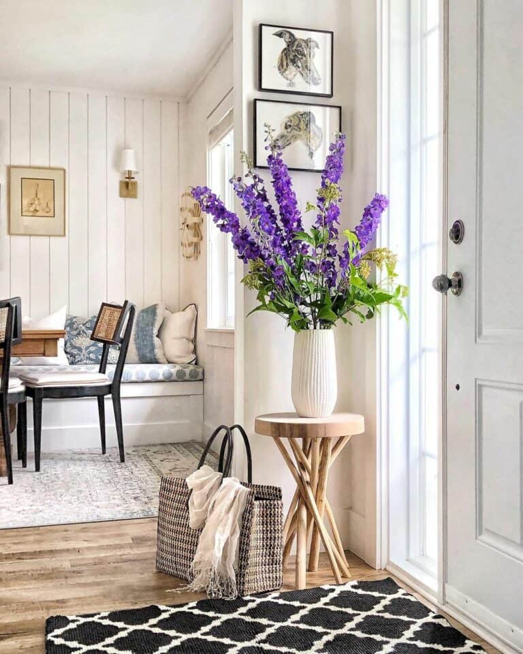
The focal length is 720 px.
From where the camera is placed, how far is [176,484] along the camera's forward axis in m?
2.52

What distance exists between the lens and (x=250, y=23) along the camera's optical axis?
108 inches

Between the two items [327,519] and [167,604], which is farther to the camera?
[327,519]

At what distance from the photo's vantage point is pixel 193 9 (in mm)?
4301

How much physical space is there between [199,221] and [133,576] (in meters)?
3.51

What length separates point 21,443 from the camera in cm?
454

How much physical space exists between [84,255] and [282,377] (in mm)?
3554

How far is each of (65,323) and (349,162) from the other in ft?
11.2

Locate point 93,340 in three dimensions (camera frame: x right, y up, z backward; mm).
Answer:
(-1178, -93, -5059)

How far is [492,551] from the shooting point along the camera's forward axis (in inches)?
77.4

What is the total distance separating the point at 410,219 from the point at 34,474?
2.76 m

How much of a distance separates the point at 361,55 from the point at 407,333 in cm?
109

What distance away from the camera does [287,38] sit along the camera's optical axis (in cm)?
278

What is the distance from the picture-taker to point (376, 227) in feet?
8.08

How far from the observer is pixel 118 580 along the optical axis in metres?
2.47

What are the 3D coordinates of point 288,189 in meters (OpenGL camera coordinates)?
(0.09, 0.47, -2.44)

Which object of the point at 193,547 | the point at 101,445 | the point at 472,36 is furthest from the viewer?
the point at 101,445

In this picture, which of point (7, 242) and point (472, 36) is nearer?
point (472, 36)

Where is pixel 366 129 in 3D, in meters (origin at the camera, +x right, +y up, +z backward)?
(0.40, 0.74, -2.72)

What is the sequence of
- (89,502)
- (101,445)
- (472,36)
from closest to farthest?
(472,36), (89,502), (101,445)

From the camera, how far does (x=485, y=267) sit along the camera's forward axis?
2.01 m

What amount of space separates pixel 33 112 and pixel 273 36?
3.59 meters

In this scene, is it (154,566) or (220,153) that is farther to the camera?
(220,153)
